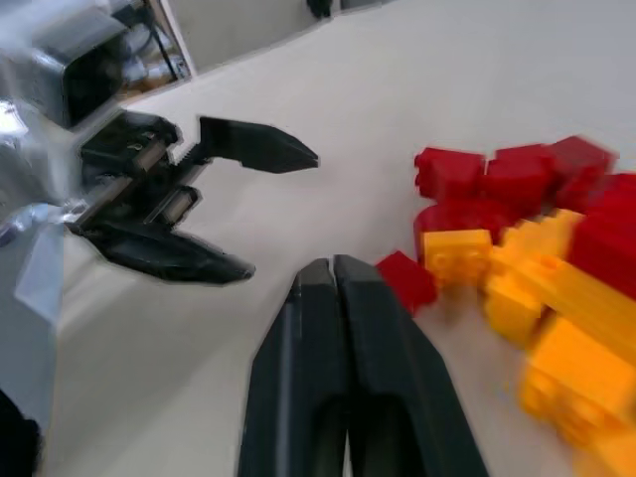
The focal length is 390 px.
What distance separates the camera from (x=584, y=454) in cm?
13.3

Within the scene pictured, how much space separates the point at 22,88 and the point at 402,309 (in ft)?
0.566

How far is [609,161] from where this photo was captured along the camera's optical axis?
0.217 meters

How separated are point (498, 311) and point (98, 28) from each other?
8.00 inches

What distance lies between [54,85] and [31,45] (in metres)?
0.015

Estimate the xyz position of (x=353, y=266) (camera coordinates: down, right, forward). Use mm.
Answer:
(6, 9, 85)

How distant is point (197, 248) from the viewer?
16.3 centimetres

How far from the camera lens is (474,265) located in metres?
0.185

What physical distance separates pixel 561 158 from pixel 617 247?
0.381 feet

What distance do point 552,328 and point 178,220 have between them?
0.184m

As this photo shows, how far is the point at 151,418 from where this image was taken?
0.196 m

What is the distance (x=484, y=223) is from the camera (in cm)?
20.3

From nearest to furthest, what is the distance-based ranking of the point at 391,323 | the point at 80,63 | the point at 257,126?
the point at 391,323 → the point at 80,63 → the point at 257,126

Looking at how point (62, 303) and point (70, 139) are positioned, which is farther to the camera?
point (62, 303)

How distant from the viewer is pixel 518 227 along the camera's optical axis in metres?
0.182

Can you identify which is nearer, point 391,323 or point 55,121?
point 391,323

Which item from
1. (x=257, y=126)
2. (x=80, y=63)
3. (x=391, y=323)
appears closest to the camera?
(x=391, y=323)

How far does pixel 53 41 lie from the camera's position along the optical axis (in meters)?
0.143

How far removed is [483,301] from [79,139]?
21.1 cm

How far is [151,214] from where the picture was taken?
0.203m

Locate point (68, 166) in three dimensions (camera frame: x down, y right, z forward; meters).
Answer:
(-0.035, -0.117, 0.186)

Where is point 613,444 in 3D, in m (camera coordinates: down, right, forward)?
(0.065, 0.096, 0.123)

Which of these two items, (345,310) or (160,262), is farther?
(160,262)
